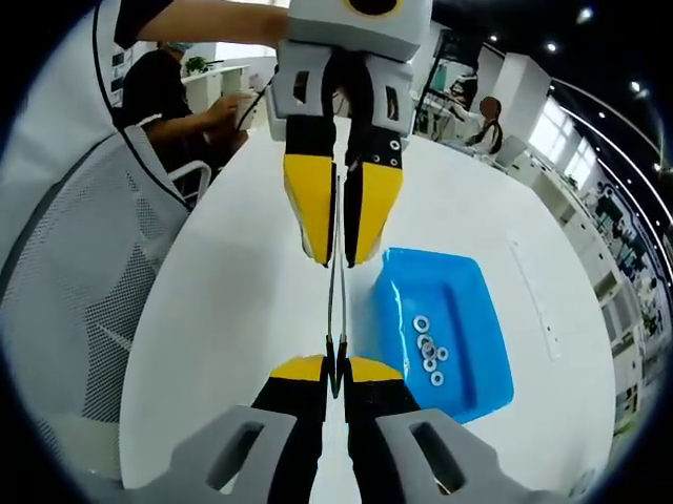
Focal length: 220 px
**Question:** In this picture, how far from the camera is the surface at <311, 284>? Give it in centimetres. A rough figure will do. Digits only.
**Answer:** 23

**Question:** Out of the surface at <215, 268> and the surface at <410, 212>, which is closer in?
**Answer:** surface at <215, 268>

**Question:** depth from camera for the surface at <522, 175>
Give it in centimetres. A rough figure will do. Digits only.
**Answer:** 183

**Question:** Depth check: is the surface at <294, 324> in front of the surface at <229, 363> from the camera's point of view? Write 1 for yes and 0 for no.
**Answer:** 0

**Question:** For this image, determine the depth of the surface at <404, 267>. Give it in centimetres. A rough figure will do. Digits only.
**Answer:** 23

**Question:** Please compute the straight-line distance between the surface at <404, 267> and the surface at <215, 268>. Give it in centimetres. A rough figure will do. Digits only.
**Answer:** 20

